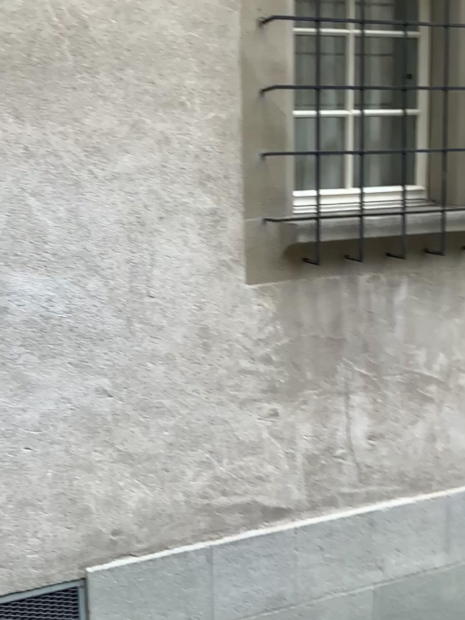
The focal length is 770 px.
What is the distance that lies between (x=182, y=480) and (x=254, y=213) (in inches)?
33.0

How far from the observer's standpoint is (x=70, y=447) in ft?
7.19

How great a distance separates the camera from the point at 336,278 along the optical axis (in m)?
2.47

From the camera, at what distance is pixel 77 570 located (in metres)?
2.27

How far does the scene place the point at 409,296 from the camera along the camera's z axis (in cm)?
258

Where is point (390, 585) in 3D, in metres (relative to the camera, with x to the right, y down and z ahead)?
(0.55, 0.95, 2.76)

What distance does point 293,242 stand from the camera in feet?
7.76

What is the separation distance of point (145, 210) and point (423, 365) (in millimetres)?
1124

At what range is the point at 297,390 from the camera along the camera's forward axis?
249 centimetres

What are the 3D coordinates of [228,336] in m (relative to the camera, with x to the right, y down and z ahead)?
(-0.01, 0.08, 2.34)

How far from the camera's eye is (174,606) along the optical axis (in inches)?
95.1

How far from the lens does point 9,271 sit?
2.03m

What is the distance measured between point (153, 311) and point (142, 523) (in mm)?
652

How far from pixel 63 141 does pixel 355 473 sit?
4.80ft

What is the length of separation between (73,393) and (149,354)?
0.80ft

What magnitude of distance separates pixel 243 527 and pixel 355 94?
1.45 m

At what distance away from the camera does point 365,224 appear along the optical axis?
7.88 feet

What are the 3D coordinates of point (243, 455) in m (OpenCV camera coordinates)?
(0.03, 0.45, 2.43)
